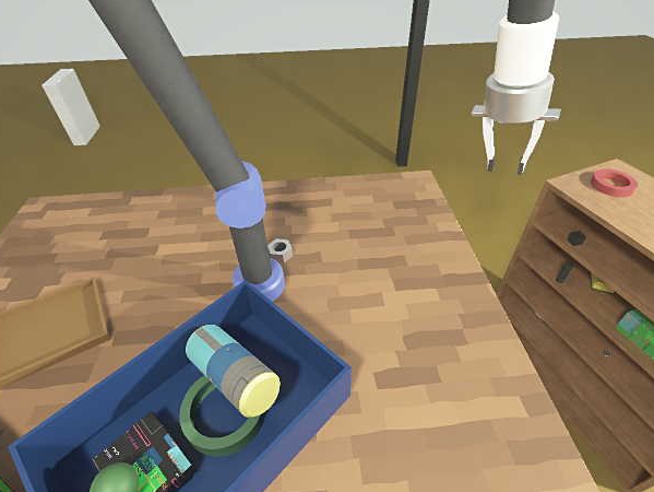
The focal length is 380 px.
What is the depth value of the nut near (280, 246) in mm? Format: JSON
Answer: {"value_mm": 688}
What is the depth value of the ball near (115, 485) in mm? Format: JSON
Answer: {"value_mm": 368}
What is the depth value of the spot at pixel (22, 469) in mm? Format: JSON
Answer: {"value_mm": 376}
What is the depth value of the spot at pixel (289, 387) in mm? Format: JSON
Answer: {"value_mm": 503}
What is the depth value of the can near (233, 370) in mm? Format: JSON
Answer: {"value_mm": 425}
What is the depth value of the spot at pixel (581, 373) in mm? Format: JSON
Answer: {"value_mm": 1302}
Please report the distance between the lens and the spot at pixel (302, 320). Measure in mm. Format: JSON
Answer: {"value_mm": 582}
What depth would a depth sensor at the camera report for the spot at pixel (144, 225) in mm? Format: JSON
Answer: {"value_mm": 754}
